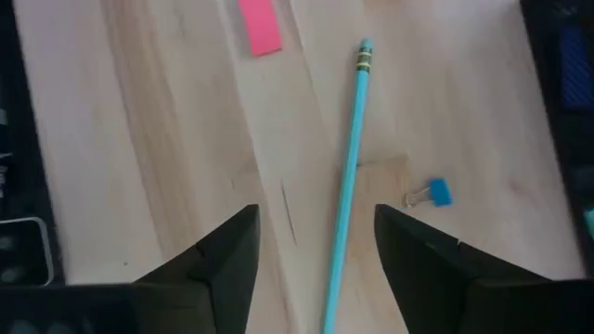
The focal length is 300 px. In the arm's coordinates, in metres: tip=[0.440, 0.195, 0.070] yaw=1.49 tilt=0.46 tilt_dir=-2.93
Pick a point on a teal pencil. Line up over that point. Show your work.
Teal pencil: pixel (346, 176)
Spot straight below the gripper: (331, 207)
Offset right in the image ≈ 0.010 m
Offset up in the image ≈ 0.018 m
Image right, in the arm's axes = (cos(yaw), sin(yaw)) = (cos(1.49), sin(1.49)) = (0.081, 0.997)
Image up, in the arm's axes = (-sin(yaw), cos(yaw)) = (-0.997, 0.081)
Move = offset right · image right + offset up · image up = 0.010 · (0.081, 0.997) + 0.018 · (-0.997, 0.081) = (-0.017, 0.011) m
New position = tip + move = (0.440, 0.195) + (-0.017, 0.011) = (0.423, 0.206) m
Distance to move = √((-0.017)² + 0.011²) = 0.02025 m
Lined up already (within 0.02 m)? 0.02025 ≥ 0.02, so no
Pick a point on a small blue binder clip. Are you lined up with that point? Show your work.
Small blue binder clip: pixel (434, 193)
Spot straight below the gripper: (331, 207)
Offset right in the image ≈ 0.060 m
Offset up in the image ≈ 0.008 m
Image right, in the arm's axes = (cos(yaw), sin(yaw)) = (cos(1.49), sin(1.49)) = (0.081, 0.997)
Image up, in the arm's axes = (-sin(yaw), cos(yaw)) = (-0.997, 0.081)
Move = offset right · image right + offset up · image up = 0.060 · (0.081, 0.997) + 0.008 · (-0.997, 0.081) = (-0.003, 0.060) m
New position = tip + move = (0.440, 0.195) + (-0.003, 0.060) = (0.437, 0.255) m
Distance to move = √((-0.003)² + 0.060²) = 0.060 m
Lined up (within 0.02 m)? 0.060 ≥ 0.02, so no
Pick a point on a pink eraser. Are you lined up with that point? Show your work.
Pink eraser: pixel (258, 26)
Spot straight below the gripper: (331, 207)
Offset right in the image ≈ -0.045 m
Offset up in the image ≈ 0.115 m
Image right, in the arm's axes = (cos(yaw), sin(yaw)) = (cos(1.49), sin(1.49)) = (0.081, 0.997)
Image up, in the arm's axes = (-sin(yaw), cos(yaw)) = (-0.997, 0.081)
Move = offset right · image right + offset up · image up = -0.045 · (0.081, 0.997) + 0.115 · (-0.997, 0.081) = (-0.118, -0.036) m
New position = tip + move = (0.440, 0.195) + (-0.118, -0.036) = (0.322, 0.159) m
Distance to move = √((-0.118)² + (-0.036)²) = 0.123 m
Lined up (within 0.02 m)? 0.123 ≥ 0.02, so no
